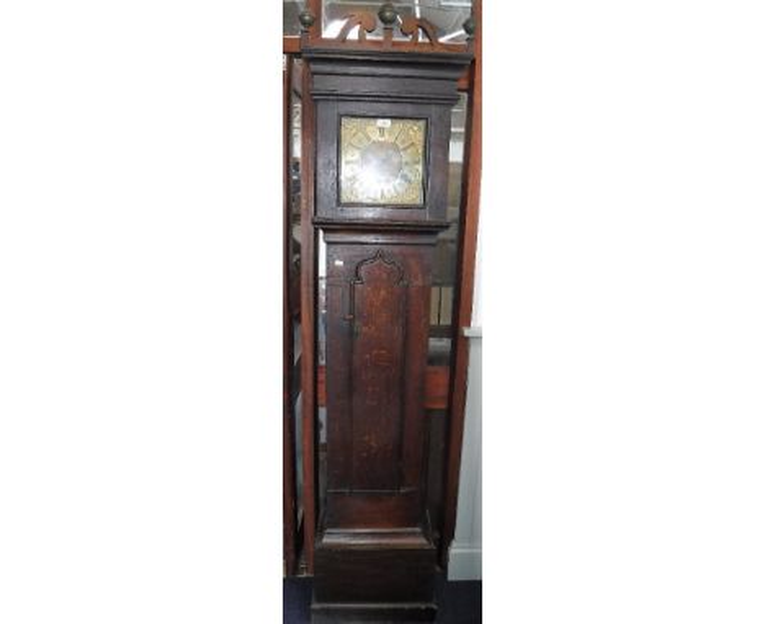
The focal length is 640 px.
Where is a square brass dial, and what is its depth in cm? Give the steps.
Location: (381, 160)
Edges: (371, 118), (393, 205)
Apparent span = sqrt((393 - 371)**2 + (205 - 118)**2) = 90 px
Actual span ~ 27.0 cm
Depth = focal length * actual span / apparent span = 640 * 27.0 / 90 = 192.0 cm
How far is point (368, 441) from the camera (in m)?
2.094
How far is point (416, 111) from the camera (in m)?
1.898
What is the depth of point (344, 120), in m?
1.911
